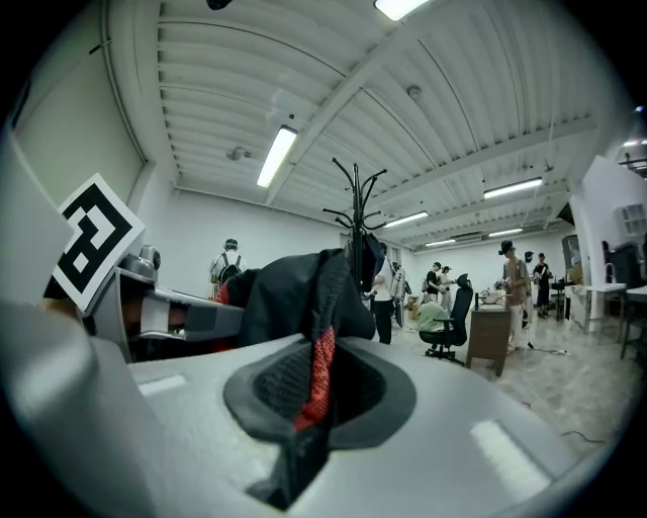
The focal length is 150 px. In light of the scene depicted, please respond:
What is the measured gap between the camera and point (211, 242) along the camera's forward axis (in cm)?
261.4

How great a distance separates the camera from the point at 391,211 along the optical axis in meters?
3.71

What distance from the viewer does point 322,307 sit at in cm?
9.7

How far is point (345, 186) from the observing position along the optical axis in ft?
9.39

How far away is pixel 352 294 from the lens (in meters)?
0.11

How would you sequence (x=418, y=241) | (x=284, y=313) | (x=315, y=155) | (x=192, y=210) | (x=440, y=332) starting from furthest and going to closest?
(x=418, y=241)
(x=192, y=210)
(x=315, y=155)
(x=440, y=332)
(x=284, y=313)

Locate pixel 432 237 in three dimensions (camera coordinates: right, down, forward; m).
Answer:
(3.556, -0.649, 4.387)

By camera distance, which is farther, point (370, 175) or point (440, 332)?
point (370, 175)

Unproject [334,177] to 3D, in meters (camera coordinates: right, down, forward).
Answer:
(0.181, -1.458, 2.605)

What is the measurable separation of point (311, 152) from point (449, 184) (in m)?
2.69

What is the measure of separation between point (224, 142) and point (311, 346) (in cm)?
271.9

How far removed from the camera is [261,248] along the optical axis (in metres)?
3.17

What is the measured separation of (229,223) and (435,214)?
514.8 cm

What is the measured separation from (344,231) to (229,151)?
11.771ft

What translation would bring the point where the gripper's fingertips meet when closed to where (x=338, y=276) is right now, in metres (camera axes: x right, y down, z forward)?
(0.017, -0.039, -0.003)

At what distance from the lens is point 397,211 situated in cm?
368.1

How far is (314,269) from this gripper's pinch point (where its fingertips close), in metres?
0.04

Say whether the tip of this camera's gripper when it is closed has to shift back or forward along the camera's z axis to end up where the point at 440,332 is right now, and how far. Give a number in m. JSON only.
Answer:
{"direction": "forward", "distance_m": 1.410}

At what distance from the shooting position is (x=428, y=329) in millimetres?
1705

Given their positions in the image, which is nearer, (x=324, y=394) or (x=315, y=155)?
(x=324, y=394)

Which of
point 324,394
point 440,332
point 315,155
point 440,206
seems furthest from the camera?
point 440,206

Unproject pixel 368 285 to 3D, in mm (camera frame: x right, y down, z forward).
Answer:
(198, 130, 662)

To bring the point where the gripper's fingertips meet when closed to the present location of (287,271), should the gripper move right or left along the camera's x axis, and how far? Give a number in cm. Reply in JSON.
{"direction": "left", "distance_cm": 2.0}

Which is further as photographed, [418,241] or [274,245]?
[418,241]

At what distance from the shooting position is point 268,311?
0.11 meters

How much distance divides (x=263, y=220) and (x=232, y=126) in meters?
2.01

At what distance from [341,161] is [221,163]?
6.565 ft
